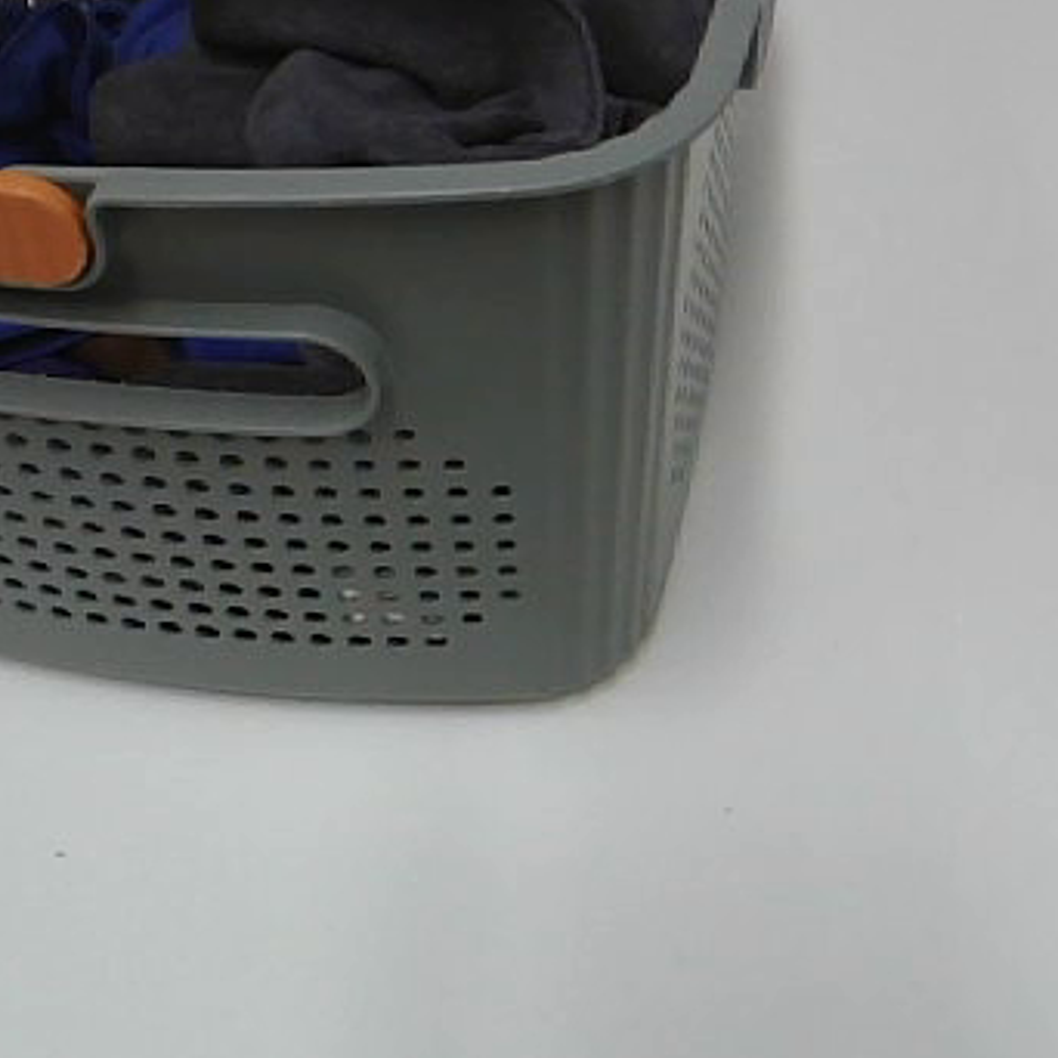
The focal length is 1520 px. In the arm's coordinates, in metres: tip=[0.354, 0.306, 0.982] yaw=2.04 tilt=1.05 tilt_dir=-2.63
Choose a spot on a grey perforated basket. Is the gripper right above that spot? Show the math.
Grey perforated basket: pixel (273, 505)
Where the gripper would land: below the image
Gap right in the image ≈ -0.075 m
Gap up in the image ≈ 0.180 m
Image right, in the arm's axes = (cos(yaw), sin(yaw)) = (cos(2.04), sin(2.04)) = (-0.452, 0.892)
Image up, in the arm's axes = (-sin(yaw), cos(yaw)) = (-0.892, -0.452)
Move = gap right * image right + gap up * image up = -0.075 * (-0.452, 0.892) + 0.180 * (-0.892, -0.452) = (-0.127, -0.148) m
New position = tip + move = (0.354, 0.306) + (-0.127, -0.148) = (0.227, 0.158) m
Length of the move = sqrt((-0.127)^2 + (-0.148)^2) = 0.195 m
Lined up (within 0.02 m)? 0.195 >= 0.02, so no
